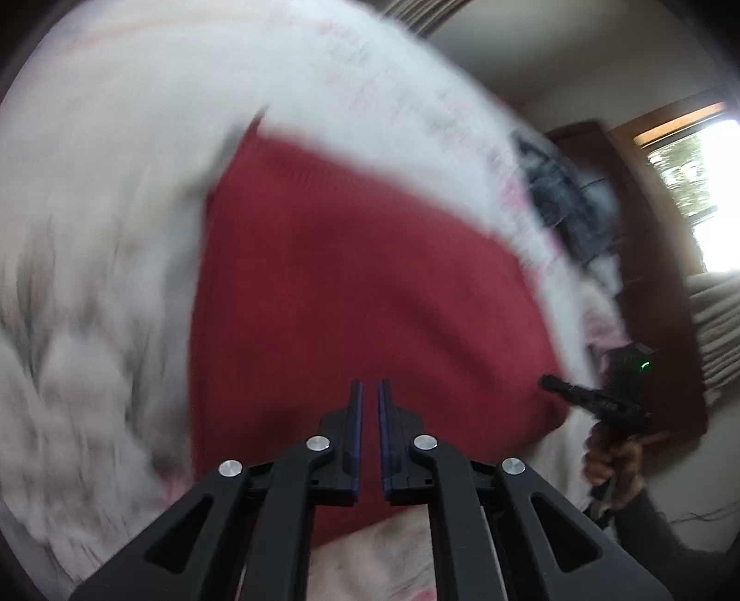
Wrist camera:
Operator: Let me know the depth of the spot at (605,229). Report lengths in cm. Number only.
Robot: 80.7
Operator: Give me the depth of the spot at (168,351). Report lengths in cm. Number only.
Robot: 10.6
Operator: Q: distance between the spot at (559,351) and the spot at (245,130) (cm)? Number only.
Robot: 55.0
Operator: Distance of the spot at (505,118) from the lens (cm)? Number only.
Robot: 89.0
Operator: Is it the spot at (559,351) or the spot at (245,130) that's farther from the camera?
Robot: spot at (559,351)
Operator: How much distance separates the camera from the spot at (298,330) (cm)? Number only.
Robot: 15.6
